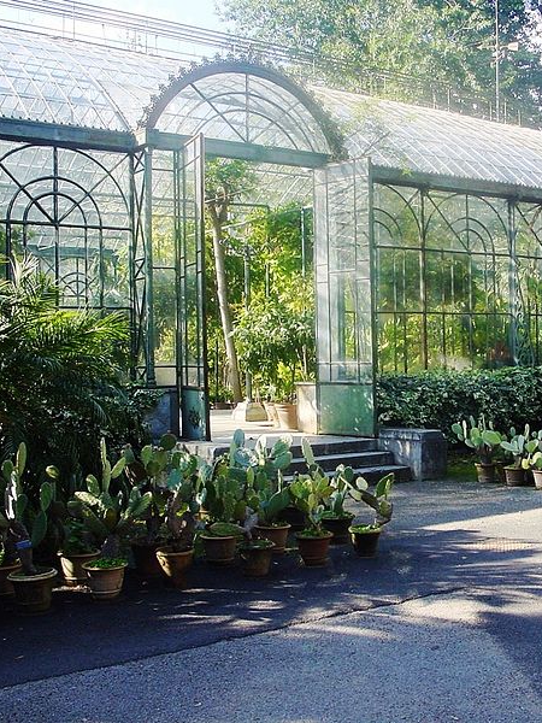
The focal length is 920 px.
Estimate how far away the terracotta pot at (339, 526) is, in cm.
693.4
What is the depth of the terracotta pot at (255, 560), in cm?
595.3
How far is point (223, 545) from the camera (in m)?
6.168
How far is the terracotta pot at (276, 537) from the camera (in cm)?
643.4
